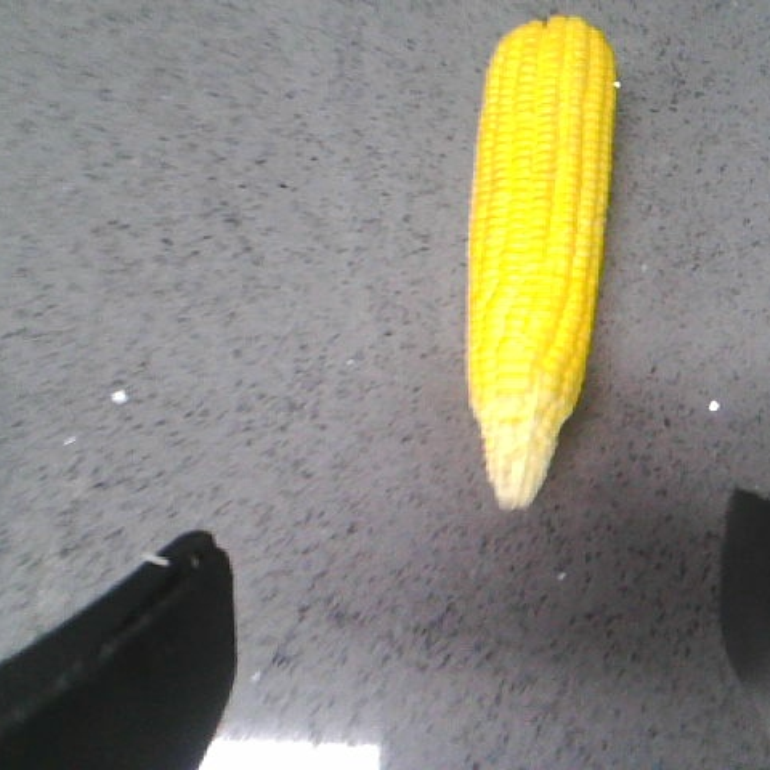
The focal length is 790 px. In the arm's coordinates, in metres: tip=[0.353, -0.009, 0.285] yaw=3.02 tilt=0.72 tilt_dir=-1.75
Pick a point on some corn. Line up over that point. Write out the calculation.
Corn: at (549, 92)
Going straight down, the gripper lands at: (464, 631)
Error right in the picture ≈ 0.031 m
Error up in the picture ≈ 0.183 m
Picture right, in the arm's axes = (cos(yaw), sin(yaw)) = (cos(3.02), sin(3.02)) = (-0.993, 0.121)
Picture up, in the arm's axes = (-sin(yaw), cos(yaw)) = (-0.121, -0.993)
Move = error right * picture right + error up * picture up = 0.031 * (-0.993, 0.121) + 0.183 * (-0.121, -0.993) = (-0.053, -0.178) m
New position = tip + move = (0.353, -0.009) + (-0.053, -0.178) = (0.300, -0.187) m
Length of the move = sqrt((-0.053)^2 + (-0.178)^2) = 0.186 m
Lined up to begin with (within 0.02 m)? 0.186 >= 0.02, so no
